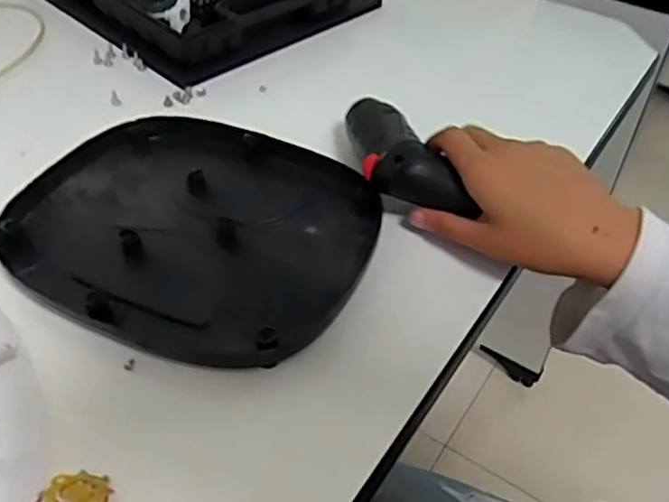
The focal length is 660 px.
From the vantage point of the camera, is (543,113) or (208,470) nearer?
(208,470)

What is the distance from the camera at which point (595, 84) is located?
798mm

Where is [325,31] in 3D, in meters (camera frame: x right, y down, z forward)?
(-0.009, -0.219, 0.660)

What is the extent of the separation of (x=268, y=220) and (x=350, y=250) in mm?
62

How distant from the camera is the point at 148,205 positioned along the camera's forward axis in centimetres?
44.6

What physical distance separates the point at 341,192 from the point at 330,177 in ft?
0.06

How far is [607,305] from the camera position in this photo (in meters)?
0.37

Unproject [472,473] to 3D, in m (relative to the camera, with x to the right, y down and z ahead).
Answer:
(0.234, 0.377, 1.120)

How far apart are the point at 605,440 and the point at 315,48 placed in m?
0.82

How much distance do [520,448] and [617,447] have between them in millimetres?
154

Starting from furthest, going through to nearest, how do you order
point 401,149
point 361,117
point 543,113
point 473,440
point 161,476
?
1. point 473,440
2. point 543,113
3. point 361,117
4. point 401,149
5. point 161,476

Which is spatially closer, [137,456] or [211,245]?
[137,456]

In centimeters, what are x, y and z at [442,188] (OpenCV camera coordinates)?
(6.8, -3.9, 41.4)

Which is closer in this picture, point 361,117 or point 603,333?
point 603,333

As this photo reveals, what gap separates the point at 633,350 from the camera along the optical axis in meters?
0.38

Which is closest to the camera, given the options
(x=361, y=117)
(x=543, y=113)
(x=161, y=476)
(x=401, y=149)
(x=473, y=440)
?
(x=161, y=476)

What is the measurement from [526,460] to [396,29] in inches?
29.67

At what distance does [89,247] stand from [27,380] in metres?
0.10

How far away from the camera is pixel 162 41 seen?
569 millimetres

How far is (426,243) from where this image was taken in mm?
436

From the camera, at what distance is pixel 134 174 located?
47.0 cm

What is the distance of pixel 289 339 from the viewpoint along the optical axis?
36.6 centimetres

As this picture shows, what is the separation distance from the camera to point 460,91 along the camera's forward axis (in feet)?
2.66
